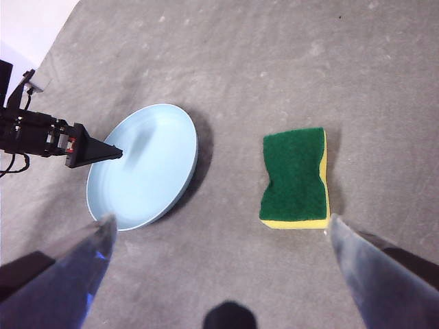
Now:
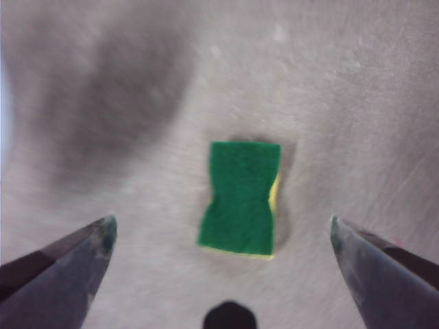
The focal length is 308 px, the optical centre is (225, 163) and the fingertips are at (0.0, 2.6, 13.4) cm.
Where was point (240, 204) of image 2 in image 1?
[293, 180]
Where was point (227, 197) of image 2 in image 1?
[281, 176]
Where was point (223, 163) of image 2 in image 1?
[275, 150]
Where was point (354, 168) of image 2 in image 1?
[399, 140]
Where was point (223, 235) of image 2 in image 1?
[280, 207]
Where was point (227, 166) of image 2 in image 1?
[278, 152]
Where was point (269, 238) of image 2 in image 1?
[323, 203]
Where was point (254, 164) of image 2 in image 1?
[301, 146]
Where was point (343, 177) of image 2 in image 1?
[389, 150]
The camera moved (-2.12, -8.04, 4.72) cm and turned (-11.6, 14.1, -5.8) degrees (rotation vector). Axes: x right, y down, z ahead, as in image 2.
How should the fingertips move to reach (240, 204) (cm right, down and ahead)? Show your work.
In image 1: (293, 180)
Lens distortion: small
With the camera's turn undone = (293, 180) rotated by (11.6, -14.1, 5.8) degrees = (217, 120)
Shift in y = 120 - 204 = -84 px
Pixels from centre = 120 - 163 = -43 px
Depth = (focal length * move down - pixels from centre * move ahead) / shift = (308 * (-8.04) - (-43) * 4.72) / (-84) = (-2476.32 - (-202.96)) / (-84) = -2273.36 / (-84) = 27.1 cm
Right of the camera = (x - centre x) * depth / focal length = (240 - 225) * 27.1 / 308 = 1.3 cm
Down from the camera = (y - centre y) * depth / focal length = (204 - 163) * 27.1 / 308 = 3.6 cm
Offset = (right, down, depth) - fingertips = (1.3, 3.6, 27.1) - (0.0, 2.6, 13.4) = (1.3, 1.0, 13.7) cm
If I closed now, would that point be between the fingertips? no
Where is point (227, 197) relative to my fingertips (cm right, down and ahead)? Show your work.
In image 1: (281, 176)
Lens distortion: small
With the camera's turn undone = (281, 176) rotated by (11.6, -14.1, 5.8) degrees = (206, 115)
Shift in y = 115 - 197 = -82 px
Pixels from centre = 115 - 163 = -48 px
Depth = (focal length * move down - pixels from centre * move ahead) / shift = (308 * (-8.04) - (-48) * 4.72) / (-82) = (-2476.32 - (-226.56)) / (-82) = -2249.76 / (-82) = 27.4 cm
Right of the camera = (x - centre x) * depth / focal length = (227 - 225) * 27.4 / 308 = 0.2 cm
Down from the camera = (y - centre y) * depth / focal length = (197 - 163) * 27.4 / 308 = 3.0 cm
Offset = (right, down, depth) - fingertips = (0.2, 3.0, 27.4) - (0.0, 2.6, 13.4) = (0.2, 0.4, 14.0) cm
If I closed now, would that point be between the fingertips? no
